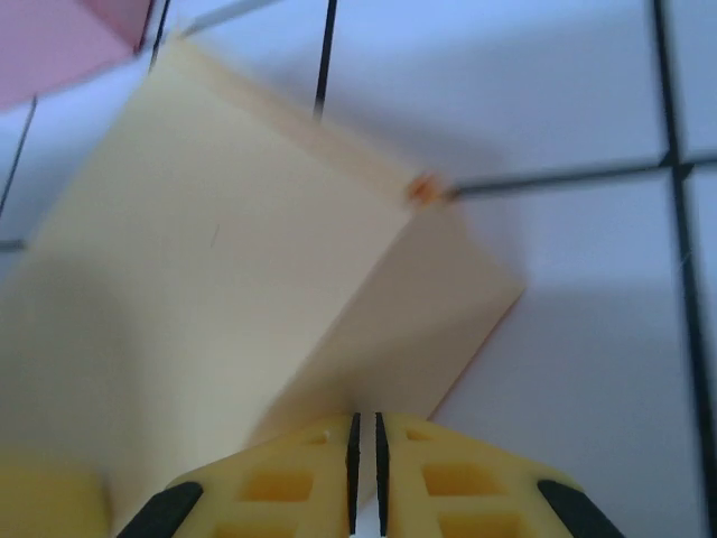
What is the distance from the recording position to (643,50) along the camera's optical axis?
111 mm

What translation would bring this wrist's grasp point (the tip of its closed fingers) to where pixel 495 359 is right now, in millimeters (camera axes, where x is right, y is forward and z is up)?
(31, 13, 14)

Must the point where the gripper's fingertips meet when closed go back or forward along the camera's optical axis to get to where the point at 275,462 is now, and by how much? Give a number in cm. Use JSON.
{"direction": "back", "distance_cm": 2.3}

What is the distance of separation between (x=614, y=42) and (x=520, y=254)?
0.203 feet

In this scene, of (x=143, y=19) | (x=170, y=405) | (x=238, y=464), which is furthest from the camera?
(x=143, y=19)

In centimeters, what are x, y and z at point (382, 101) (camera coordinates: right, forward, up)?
(0.8, 14.3, 5.6)

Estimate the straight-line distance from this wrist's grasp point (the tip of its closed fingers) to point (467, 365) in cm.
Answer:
3.2

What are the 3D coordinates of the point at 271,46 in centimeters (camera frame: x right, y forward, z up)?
(-3.4, 17.5, 9.0)

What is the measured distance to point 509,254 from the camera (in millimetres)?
112

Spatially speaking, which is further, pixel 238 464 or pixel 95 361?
pixel 95 361

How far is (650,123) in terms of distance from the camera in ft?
0.345

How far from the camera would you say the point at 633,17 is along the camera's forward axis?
0.374ft

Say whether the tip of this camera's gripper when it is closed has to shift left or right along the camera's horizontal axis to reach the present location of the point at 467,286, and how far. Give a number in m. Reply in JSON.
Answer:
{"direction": "right", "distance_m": 0.021}

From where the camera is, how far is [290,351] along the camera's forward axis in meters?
0.079

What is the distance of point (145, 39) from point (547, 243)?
0.716 ft

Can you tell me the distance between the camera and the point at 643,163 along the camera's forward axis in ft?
0.339

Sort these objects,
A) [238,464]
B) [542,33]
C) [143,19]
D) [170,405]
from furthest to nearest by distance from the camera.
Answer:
1. [143,19]
2. [542,33]
3. [170,405]
4. [238,464]

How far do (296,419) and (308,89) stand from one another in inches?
4.77

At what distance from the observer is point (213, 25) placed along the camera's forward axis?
19.7cm

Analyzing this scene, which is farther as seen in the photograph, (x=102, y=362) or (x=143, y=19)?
(x=143, y=19)

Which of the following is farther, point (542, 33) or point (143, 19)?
point (143, 19)

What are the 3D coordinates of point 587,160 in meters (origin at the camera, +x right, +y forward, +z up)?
(0.057, 0.109, 0.028)

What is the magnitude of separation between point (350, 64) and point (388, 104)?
0.085 ft

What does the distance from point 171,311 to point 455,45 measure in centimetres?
11.3

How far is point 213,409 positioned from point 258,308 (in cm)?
2.1

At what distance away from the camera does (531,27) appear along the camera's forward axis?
126 millimetres

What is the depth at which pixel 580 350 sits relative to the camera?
99 mm
